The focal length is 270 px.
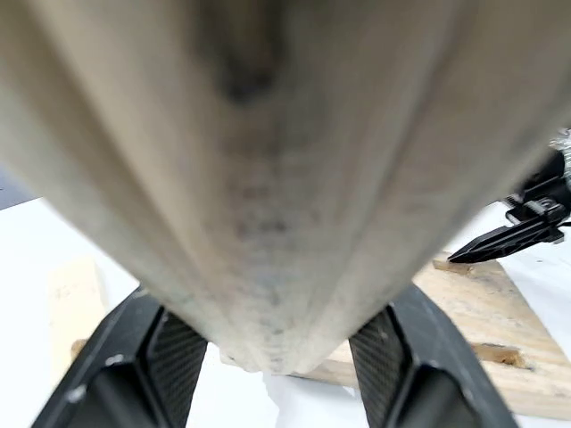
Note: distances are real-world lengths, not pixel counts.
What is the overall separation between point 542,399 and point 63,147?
27.4 centimetres

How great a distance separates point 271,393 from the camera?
7.40 inches

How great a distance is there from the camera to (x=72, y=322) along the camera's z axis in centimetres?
20.0

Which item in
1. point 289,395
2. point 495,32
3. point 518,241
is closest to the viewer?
point 495,32

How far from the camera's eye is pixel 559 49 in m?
0.028

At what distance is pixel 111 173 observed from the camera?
0.035 m

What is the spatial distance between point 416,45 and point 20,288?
0.339 metres

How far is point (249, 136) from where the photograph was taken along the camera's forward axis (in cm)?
3.1

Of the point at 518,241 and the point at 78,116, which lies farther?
the point at 518,241

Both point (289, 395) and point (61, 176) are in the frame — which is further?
point (289, 395)

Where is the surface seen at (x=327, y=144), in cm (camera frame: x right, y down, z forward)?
(0.5, -1.0, 3.2)

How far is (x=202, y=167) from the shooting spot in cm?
3.3

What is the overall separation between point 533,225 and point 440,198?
0.985 feet

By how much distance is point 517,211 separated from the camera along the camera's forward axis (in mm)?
264

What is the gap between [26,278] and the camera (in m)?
0.251

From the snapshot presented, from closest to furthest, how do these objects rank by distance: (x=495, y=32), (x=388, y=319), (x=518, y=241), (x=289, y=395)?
(x=495, y=32), (x=388, y=319), (x=289, y=395), (x=518, y=241)

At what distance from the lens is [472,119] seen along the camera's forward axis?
0.031 meters

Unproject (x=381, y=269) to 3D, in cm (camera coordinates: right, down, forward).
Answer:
(1.8, 0.8, 5.0)

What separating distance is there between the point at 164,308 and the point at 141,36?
0.177ft

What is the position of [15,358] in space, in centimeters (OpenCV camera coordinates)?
(-19.5, 9.4, 19.0)

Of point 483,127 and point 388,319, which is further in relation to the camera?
point 388,319

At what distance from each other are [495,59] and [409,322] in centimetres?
4.9

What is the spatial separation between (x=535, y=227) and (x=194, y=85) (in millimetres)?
331
